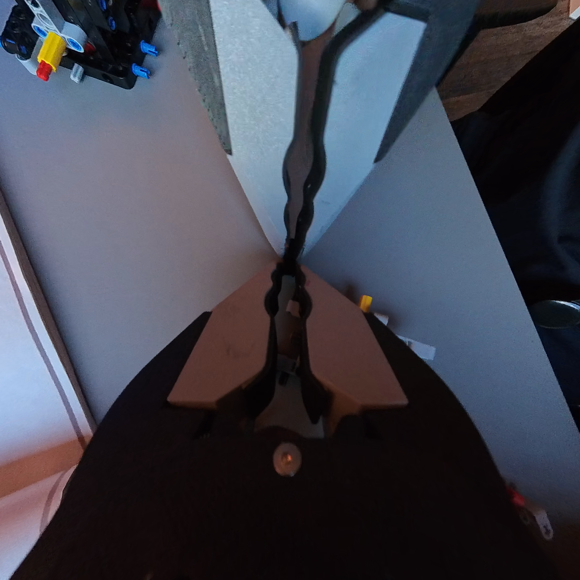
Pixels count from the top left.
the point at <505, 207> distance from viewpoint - 8.3in
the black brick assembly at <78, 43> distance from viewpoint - 5.0in
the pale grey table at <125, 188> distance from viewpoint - 5.7in
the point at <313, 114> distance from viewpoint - 3.8in
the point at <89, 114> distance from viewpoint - 5.7in
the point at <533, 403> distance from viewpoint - 6.8in
